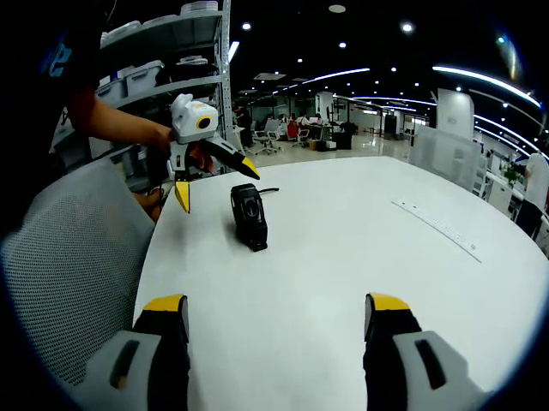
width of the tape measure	1.9 inches
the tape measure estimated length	4.3 inches
